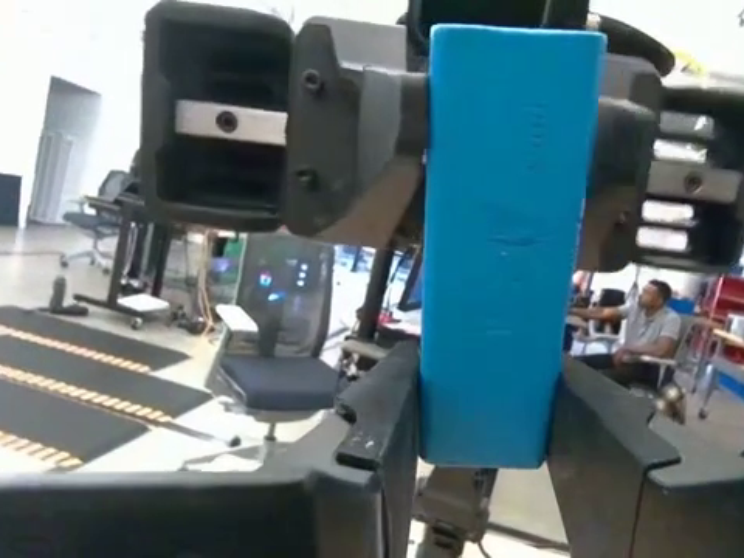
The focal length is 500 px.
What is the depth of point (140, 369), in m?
3.092
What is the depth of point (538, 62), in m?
0.073
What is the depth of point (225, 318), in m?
1.921
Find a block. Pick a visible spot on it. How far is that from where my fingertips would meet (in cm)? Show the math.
Where the fingertips would meet: pixel (487, 371), depth ≈ 11.0 cm
Block: pixel (502, 233), depth ≈ 8.0 cm
Ahead = object depth - fingertip depth = 8.0 - 11.0 = -3.0 cm
Right of the fingertips ≈ 0.0 cm
Down from the fingertips ≈ -2.7 cm
Distance = sqrt(ahead^2 + right^2 + down^2) = sqrt((-3.0)^2 + 0.0^2 + (-2.7)^2) = 4.0 cm
